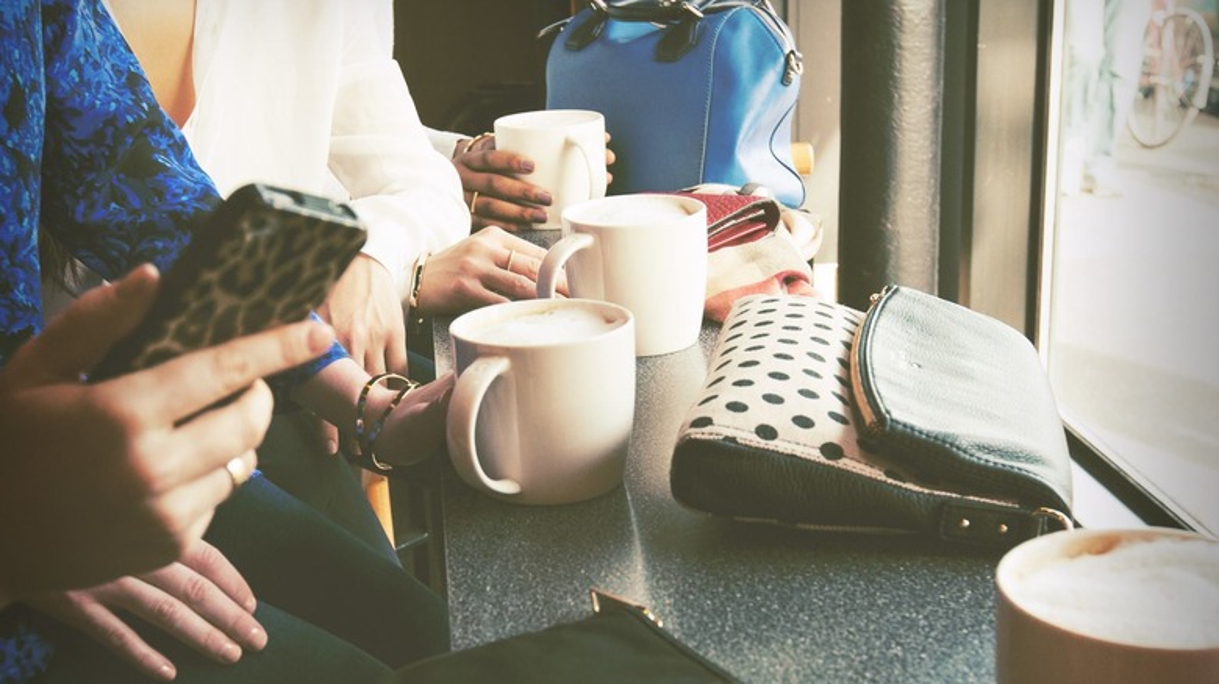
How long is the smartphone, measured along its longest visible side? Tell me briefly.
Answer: Looks like 12.2 cm.
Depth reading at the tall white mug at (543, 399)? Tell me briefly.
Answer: Looks like 87.7 cm.
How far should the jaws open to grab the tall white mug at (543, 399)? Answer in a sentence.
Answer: I'd put it at 8.9 cm.
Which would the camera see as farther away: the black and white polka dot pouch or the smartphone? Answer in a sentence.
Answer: The black and white polka dot pouch sits farther back.
